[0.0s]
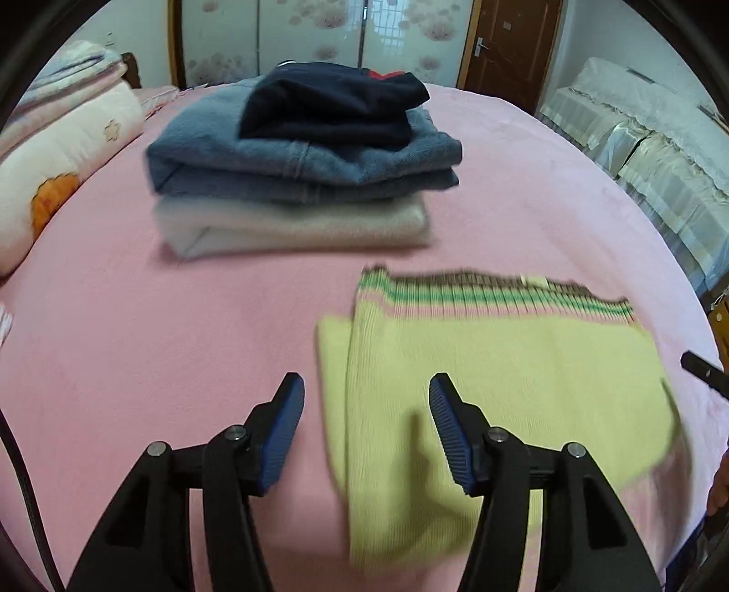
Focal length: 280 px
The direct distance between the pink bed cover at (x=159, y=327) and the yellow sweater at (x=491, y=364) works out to 25 cm.
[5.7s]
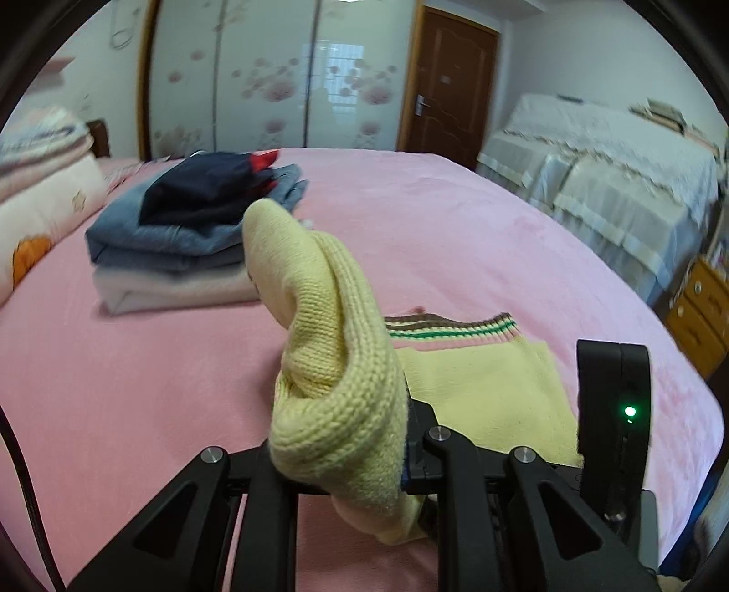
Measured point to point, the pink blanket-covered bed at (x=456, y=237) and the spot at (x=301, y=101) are 185 cm apart.
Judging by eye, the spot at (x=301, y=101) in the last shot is 157 cm from the camera.
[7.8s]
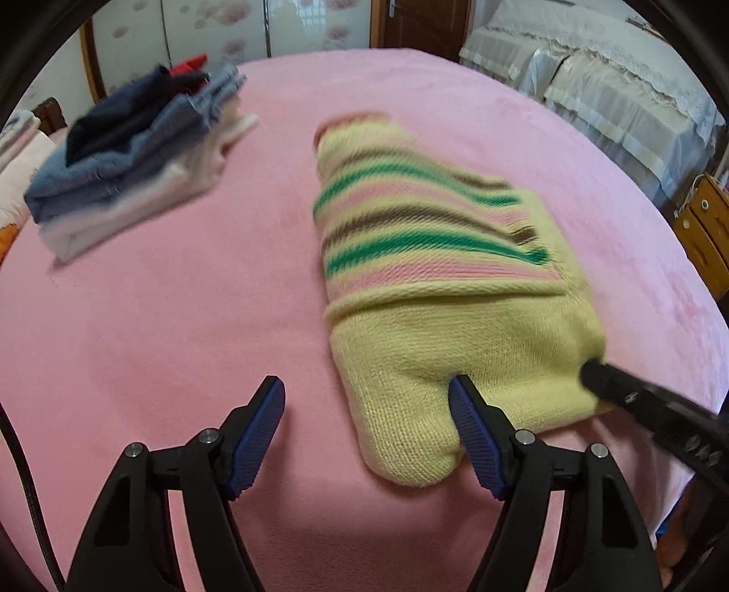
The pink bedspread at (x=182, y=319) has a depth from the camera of 16 cm.
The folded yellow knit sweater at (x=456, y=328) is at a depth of 11 cm.
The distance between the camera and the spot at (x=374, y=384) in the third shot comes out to 11 cm.
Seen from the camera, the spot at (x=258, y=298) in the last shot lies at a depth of 17 cm.
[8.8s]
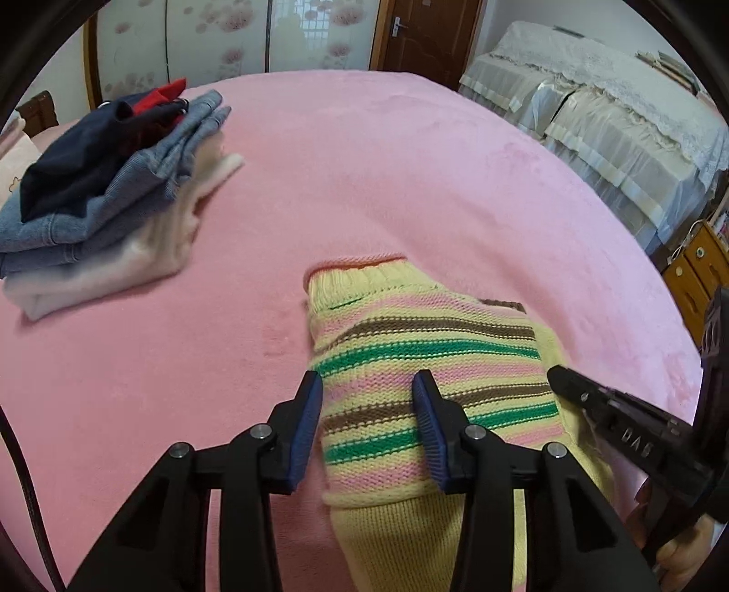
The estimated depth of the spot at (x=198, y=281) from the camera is 19 cm.
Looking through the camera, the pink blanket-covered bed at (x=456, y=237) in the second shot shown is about 47 cm away.
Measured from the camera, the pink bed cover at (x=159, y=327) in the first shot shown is 18 cm away.
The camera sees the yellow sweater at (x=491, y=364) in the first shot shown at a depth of 17 cm.
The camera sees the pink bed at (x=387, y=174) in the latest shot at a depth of 31 cm.
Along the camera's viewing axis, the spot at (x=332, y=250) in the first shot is 24 cm out.
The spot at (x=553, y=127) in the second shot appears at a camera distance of 113 cm.
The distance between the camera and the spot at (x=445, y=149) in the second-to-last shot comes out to 28 cm.
